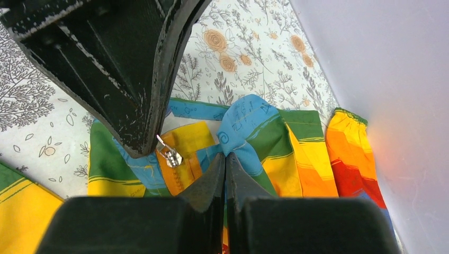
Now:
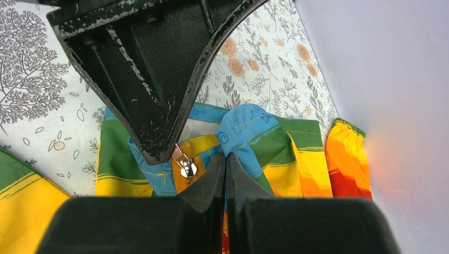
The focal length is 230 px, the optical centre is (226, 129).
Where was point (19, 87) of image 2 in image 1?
[7, 96]
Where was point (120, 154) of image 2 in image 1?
[111, 156]
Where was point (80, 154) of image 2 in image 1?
[71, 158]
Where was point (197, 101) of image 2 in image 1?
[187, 99]
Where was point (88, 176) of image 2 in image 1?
[80, 179]
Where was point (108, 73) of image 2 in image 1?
[77, 72]
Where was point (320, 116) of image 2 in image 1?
[318, 107]
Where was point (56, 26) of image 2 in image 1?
[10, 28]
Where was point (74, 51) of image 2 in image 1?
[35, 52]
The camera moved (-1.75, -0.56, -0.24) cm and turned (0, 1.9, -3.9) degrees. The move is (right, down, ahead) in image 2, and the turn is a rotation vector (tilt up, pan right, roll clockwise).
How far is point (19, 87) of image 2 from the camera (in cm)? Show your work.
In image 1: (7, 96)
Lens distortion: small
With the camera's turn undone = (7, 96) rotated by (0, -1.9, 3.9) degrees = (-5, 79)
Shift in x = -5 − 19 = -24 px
Pixels from centre = -5 − 226 = -231 px
Depth = (focal length × move right − pixels from centre × move ahead) / shift = (230 × (-1.75) − (-231) × (-0.24)) / (-24) = (-402.5 − 55.44) / (-24) = -457.94 / (-24) = 19.1 cm
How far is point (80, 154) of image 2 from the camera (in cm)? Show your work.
In image 1: (71, 158)
Lens distortion: small
With the camera's turn undone = (71, 158) rotated by (0, -1.9, 3.9) degrees = (58, 148)
Shift in x = 58 − 80 = -22 px
Pixels from centre = 58 − 226 = -168 px
Depth = (focal length × move right − pixels from centre × move ahead) / shift = (230 × (-1.75) − (-168) × (-0.24)) / (-22) = (-402.5 − 40.32) / (-22) = -442.82 / (-22) = 20.1 cm
